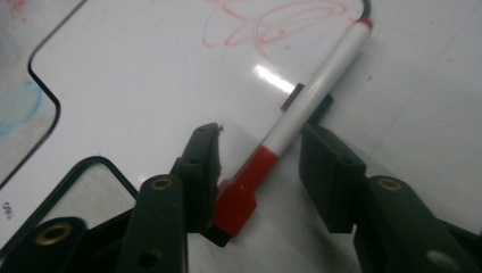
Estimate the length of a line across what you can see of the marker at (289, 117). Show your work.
Real size ≈ 12.3 cm
Endpoints: (209, 239), (353, 22)
Size in pixels = √((353 - 209)² + (239 - 22)²) = 260 px
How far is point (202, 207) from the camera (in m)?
0.075
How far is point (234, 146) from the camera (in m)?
0.121
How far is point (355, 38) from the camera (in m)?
0.116
